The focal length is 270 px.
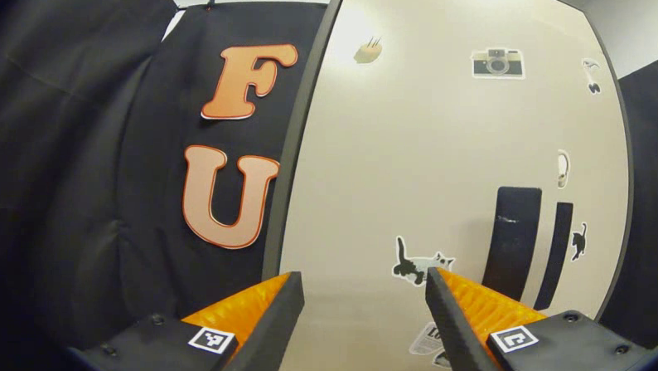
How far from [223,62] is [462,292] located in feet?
3.162

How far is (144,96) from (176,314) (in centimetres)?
90.8

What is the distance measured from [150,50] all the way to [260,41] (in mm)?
470

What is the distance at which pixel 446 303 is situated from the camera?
108 millimetres

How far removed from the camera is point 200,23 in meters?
0.797

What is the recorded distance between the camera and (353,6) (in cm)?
29.0

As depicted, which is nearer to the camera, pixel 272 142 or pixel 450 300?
pixel 450 300

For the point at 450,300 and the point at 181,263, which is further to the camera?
the point at 181,263

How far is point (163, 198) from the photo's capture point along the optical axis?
786 mm

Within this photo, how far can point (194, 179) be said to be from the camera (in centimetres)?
75.5

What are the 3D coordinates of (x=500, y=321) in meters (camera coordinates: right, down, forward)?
(0.068, 0.069, 0.081)

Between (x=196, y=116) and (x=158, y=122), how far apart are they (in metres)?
0.156

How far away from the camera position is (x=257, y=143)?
76.0 cm

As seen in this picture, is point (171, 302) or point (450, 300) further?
point (171, 302)

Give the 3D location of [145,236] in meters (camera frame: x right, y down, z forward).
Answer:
(-0.639, 0.222, 0.750)

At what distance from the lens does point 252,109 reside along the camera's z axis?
77.1 cm

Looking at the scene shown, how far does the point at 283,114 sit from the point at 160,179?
1.630ft

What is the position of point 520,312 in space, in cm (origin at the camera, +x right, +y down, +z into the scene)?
(8.0, 6.9, 8.3)

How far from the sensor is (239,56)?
782 millimetres

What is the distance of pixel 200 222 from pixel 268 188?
0.859ft

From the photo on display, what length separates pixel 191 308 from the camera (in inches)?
31.08
